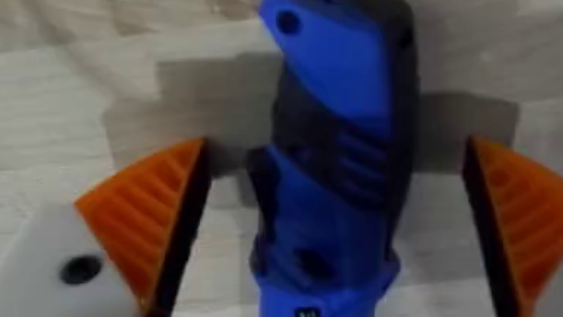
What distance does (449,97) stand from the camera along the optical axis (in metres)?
0.186

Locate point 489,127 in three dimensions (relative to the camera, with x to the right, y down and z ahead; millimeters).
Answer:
(77, -11, 193)

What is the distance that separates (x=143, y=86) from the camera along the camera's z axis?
188mm

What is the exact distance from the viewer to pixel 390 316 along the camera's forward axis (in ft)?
0.841

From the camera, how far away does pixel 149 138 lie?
0.201m

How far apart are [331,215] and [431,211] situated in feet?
0.216

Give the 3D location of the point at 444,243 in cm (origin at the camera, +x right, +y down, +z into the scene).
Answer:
(7.0, 3.6, 22.8)

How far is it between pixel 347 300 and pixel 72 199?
11.6 cm

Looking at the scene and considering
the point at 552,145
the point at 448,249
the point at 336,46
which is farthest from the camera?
the point at 448,249

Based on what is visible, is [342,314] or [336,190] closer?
[336,190]

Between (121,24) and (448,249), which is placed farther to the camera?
(448,249)

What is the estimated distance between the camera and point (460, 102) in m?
0.187

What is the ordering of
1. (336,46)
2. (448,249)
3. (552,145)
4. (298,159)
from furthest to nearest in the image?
(448,249) → (552,145) → (298,159) → (336,46)

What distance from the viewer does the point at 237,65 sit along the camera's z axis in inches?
7.16

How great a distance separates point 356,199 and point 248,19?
6.7 centimetres

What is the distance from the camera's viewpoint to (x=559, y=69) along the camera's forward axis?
178 mm

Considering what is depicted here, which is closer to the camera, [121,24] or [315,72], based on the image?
[315,72]

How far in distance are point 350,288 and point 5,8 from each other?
0.149m

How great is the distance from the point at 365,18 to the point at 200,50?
65 mm

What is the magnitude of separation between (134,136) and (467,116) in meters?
0.122

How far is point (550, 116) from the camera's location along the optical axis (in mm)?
189

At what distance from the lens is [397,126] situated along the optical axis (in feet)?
0.510

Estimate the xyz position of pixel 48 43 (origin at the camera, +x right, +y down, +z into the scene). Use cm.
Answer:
(-7.6, -3.8, 18.0)
